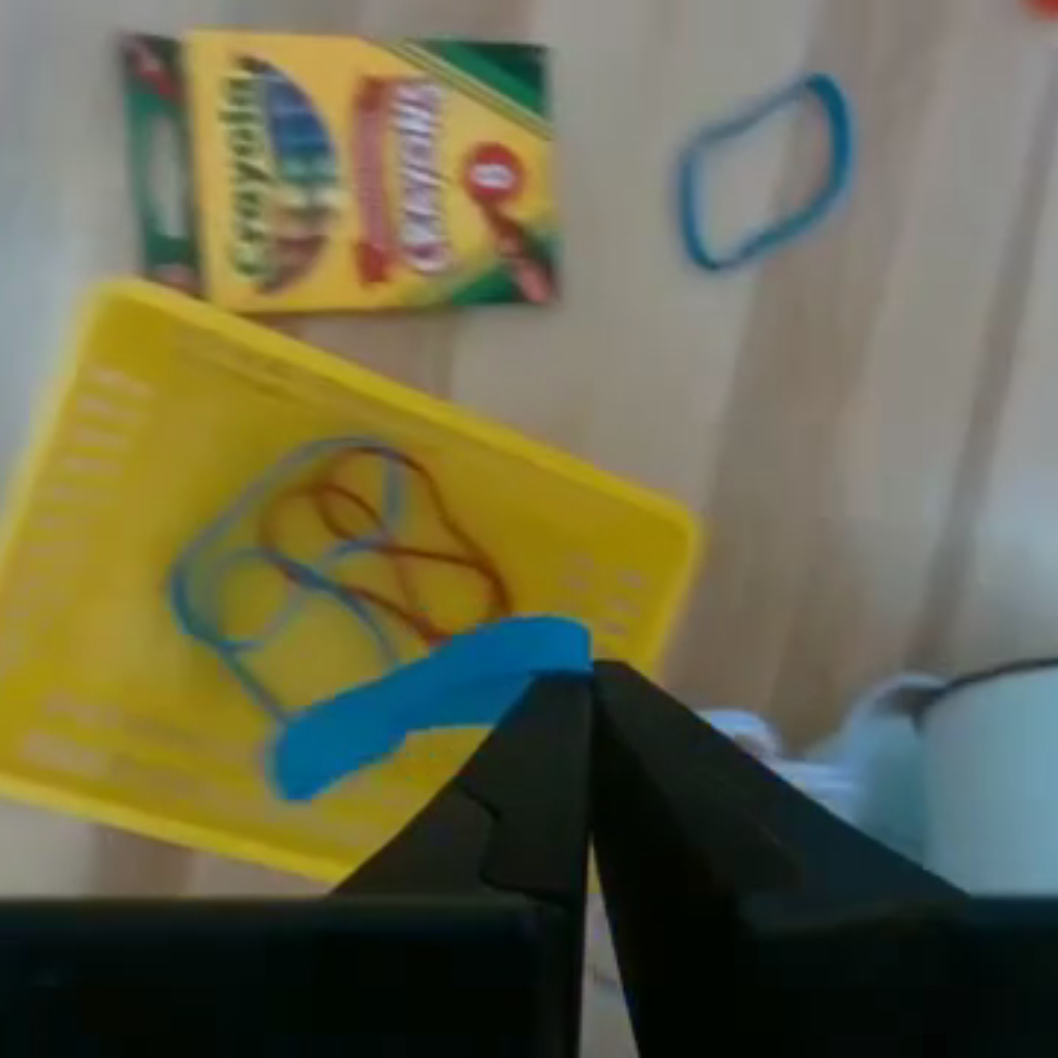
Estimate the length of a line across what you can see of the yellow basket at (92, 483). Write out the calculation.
True span ~ 11.5 cm
Edge pixels: (223, 854), (410, 388)
Span in pixels = sqrt((410 - 223)**2 + (854 - 388)**2) = 502 px
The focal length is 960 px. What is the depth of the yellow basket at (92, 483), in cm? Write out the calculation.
Distance from the camera = focal length * true span / span in pixels = 960 * 11.5 / 502 = 22.0 cm
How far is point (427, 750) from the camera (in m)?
0.28
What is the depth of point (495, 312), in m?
0.28
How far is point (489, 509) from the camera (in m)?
0.28
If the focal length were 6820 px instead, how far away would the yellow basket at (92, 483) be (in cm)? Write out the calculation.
Distance from the camera = focal length * true span / span in pixels = 6820 * 11.5 / 502 = 156.2 cm
